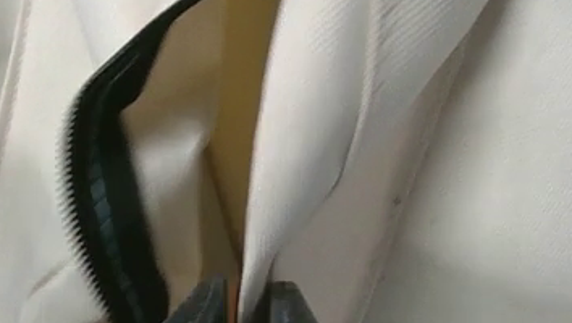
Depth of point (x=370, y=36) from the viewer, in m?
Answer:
0.144 m
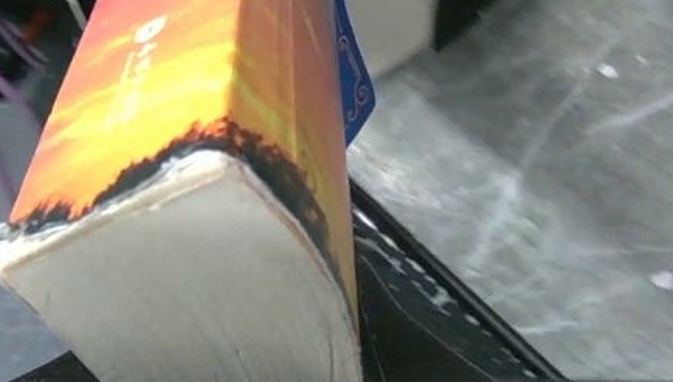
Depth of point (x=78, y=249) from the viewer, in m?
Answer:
0.059 m
